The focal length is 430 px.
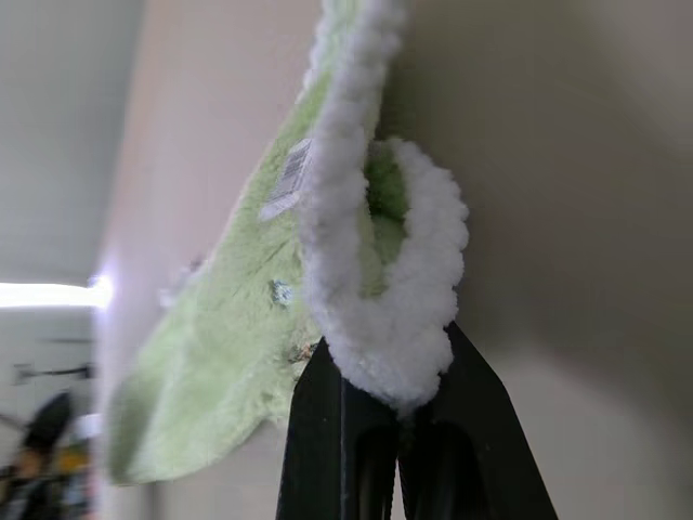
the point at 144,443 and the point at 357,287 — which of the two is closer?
the point at 357,287

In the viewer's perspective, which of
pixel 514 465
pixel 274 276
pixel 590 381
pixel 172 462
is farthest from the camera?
pixel 172 462

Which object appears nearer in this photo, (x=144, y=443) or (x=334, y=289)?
(x=334, y=289)

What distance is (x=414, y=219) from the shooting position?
3.17 inches

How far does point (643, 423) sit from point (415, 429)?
50 millimetres

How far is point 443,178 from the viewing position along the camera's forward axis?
8.9 centimetres

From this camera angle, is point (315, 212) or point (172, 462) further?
point (172, 462)

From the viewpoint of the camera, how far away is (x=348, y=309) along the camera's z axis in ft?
0.211

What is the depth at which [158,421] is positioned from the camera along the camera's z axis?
0.249 m

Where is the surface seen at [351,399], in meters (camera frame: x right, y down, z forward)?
(0.001, 0.020, 0.060)

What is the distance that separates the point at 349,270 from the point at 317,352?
0.014 m

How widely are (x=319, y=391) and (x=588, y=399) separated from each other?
60 millimetres

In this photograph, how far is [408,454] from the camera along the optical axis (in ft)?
0.212

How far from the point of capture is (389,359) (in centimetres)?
6.1

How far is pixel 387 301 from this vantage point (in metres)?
0.068

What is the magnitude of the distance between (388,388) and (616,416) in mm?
54

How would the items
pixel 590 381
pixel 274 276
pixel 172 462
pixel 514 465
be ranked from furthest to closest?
pixel 172 462
pixel 274 276
pixel 590 381
pixel 514 465

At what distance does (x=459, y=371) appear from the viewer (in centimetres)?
6.5

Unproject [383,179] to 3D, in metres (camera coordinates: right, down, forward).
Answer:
(0.009, -0.018, 0.094)

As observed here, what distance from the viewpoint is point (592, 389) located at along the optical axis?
0.086 m

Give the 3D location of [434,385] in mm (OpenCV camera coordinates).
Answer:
(13, 18, 61)
